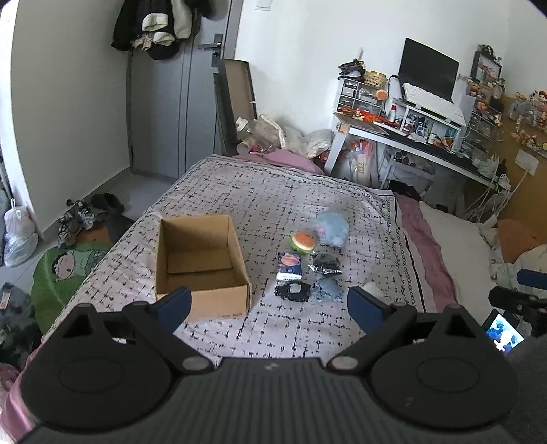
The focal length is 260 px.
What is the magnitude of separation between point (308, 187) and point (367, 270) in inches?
16.04

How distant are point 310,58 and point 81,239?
157.8 cm

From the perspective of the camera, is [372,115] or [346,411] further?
[372,115]

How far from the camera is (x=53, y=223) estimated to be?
1.053 metres

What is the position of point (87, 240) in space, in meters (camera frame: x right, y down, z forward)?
(-0.987, 0.067, 1.120)

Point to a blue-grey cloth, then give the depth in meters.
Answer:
(328, 290), 0.497 meters

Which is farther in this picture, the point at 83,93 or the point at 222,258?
the point at 83,93

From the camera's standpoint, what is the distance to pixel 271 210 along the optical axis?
0.745 m

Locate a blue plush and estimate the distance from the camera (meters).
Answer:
[330, 227], 0.608 meters

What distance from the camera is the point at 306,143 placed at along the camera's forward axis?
116.5 centimetres

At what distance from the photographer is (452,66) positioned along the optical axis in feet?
2.969

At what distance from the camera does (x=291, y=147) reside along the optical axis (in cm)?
113.1

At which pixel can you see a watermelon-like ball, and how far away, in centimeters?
(302, 242), 59.5 centimeters

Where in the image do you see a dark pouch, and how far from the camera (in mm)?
(325, 264), 530 mm

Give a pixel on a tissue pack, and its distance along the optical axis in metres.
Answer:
(290, 265), 0.534 metres

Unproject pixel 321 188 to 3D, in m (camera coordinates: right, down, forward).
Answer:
(0.185, -0.141, 0.892)

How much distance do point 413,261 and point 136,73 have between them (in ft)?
6.160

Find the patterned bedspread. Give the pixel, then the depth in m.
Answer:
[259, 202], 0.775 m

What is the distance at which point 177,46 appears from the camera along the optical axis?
1.162 metres

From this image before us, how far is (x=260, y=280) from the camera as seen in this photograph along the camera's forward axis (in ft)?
1.740

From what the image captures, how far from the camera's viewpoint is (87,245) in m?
1.090

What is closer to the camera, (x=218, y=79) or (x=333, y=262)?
(x=333, y=262)

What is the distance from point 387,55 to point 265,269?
125.9cm
